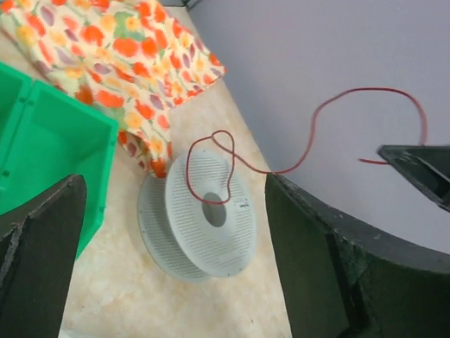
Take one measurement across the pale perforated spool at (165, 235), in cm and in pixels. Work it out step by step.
Actual size ≈ 16.1 cm
Edges: (142, 185), (186, 281)
Apparent size = √((186 − 142)² + (281 − 185)²) = 106 px
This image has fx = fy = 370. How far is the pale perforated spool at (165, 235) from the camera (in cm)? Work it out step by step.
Distance from the camera = focal length × actual size ÷ apparent size = 370 × 16.1 ÷ 106 = 56.2 cm
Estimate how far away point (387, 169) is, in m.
0.776
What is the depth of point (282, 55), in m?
0.850
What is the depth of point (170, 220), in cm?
50.7
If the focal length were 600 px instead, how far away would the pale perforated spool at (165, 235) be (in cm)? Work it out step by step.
Distance from the camera = focal length × actual size ÷ apparent size = 600 × 16.1 ÷ 106 = 91.1 cm
